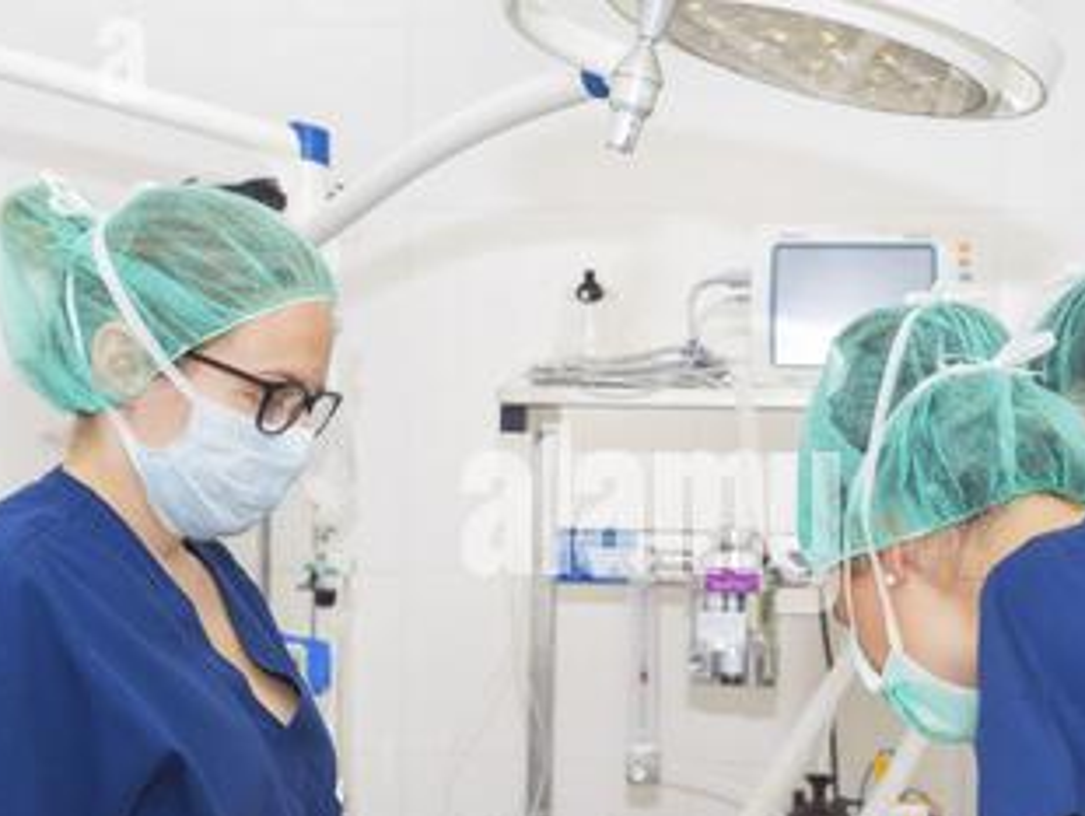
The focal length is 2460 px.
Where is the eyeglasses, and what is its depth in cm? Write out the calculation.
Pixel: (281, 400)
Opposite edges: (190, 355), (330, 422)
Size in the image = sqrt((330 - 190)^2 + (422 - 355)^2) = 155 px
Physical size: about 11.3 cm
Depth = focal length * physical size / size in the image = 2460 * 11.3 / 155 = 179.3 cm
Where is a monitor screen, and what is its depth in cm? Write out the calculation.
Pixel: (838, 292)
Opposite edges: (771, 330), (936, 246)
Size in the image = sqrt((936 - 771)^2 + (330 - 246)^2) = 185 px
Physical size: about 18.7 cm
Depth = focal length * physical size / size in the image = 2460 * 18.7 / 185 = 248.7 cm
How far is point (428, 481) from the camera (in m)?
2.771
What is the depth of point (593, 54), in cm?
178.9
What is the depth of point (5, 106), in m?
2.774
